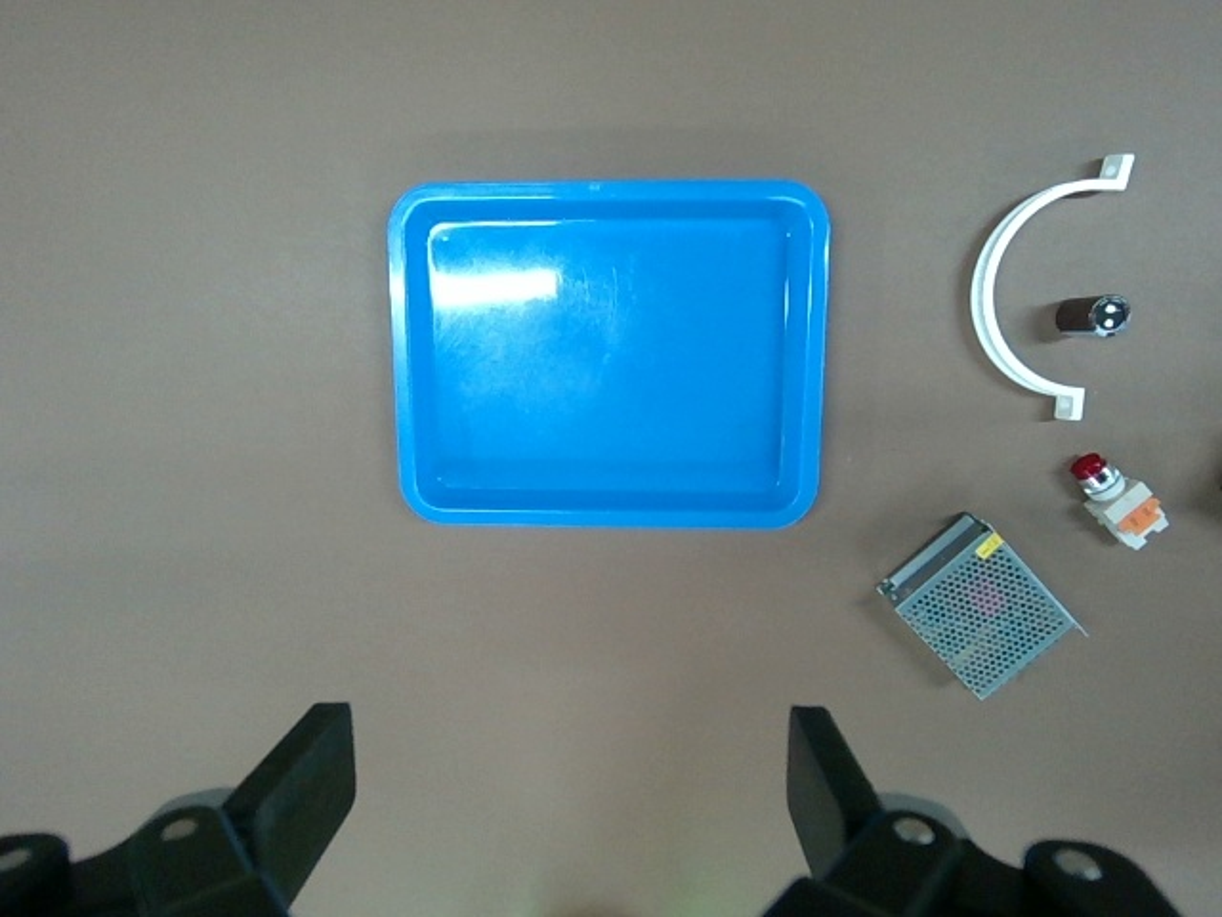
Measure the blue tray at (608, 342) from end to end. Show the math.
True size ≈ 33.6 cm
Edges: (394, 353), (823, 353)
Apparent size = 823 - 394 = 429 px
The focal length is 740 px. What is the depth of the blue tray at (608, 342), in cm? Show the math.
Depth = focal length * true size / apparent size = 740 * 33.6 / 429 = 58.0 cm
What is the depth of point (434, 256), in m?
0.59
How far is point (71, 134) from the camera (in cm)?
58.5
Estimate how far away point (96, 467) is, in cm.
63.4
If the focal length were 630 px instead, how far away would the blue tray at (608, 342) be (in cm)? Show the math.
Depth = focal length * true size / apparent size = 630 * 33.6 / 429 = 49.3 cm
